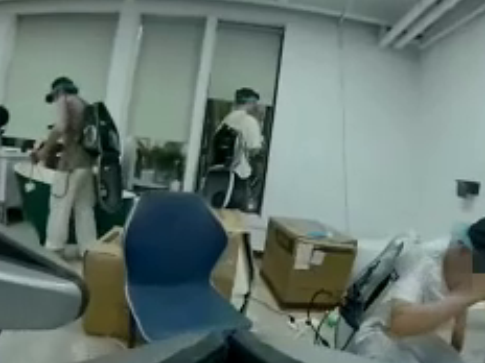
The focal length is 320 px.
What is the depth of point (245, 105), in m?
3.17
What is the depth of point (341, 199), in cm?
339.0
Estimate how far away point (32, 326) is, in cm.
11.4
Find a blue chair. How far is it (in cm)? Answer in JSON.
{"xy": [178, 251], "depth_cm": 133.3}
